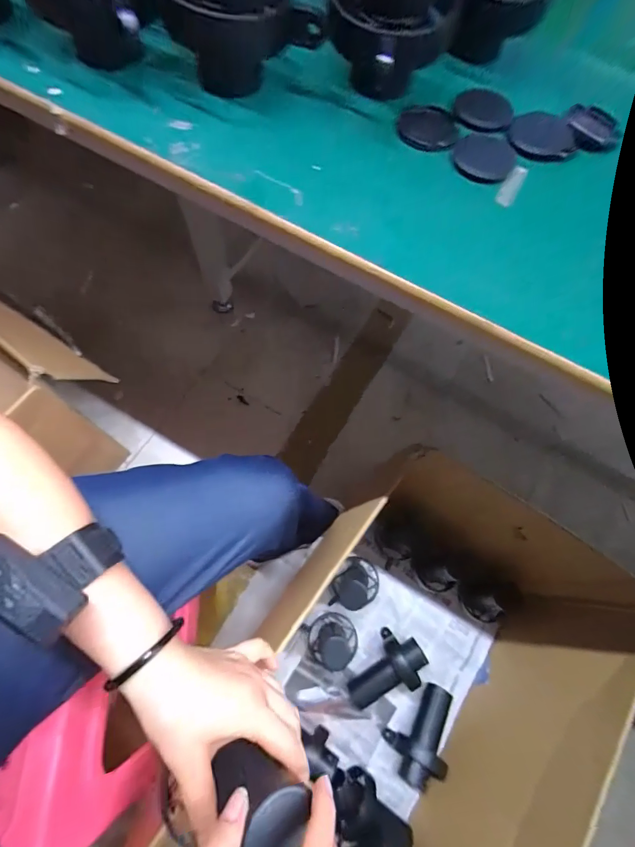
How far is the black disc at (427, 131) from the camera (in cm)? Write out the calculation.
Edges: (396, 129), (458, 129)
True size ≈ 5.1 cm
Size in pixels = 458 - 396 = 62 px
Focal length ≈ 390 px
Distance = focal length * true size / size in pixels = 390 * 5.1 / 62 = 32.1 cm
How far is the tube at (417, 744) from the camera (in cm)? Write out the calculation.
Edges: (425, 686), (425, 790)
True size ≈ 19.6 cm
Size in pixels = 790 - 686 = 104 px
Distance = focal length * true size / size in pixels = 390 * 19.6 / 104 = 73.5 cm
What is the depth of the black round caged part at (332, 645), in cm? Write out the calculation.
Edges: (331, 611), (331, 672)
True size ≈ 11.7 cm
Size in pixels = 672 - 611 = 61 px
Distance = focal length * true size / size in pixels = 390 * 11.7 / 61 = 74.8 cm
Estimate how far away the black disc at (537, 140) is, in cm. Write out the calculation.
Edges: (506, 136), (573, 137)
True size ≈ 5.7 cm
Size in pixels = sqrt((573 - 506)^2 + (137 - 136)^2) = 67 px
Distance = focal length * true size / size in pixels = 390 * 5.7 / 67 = 33.2 cm
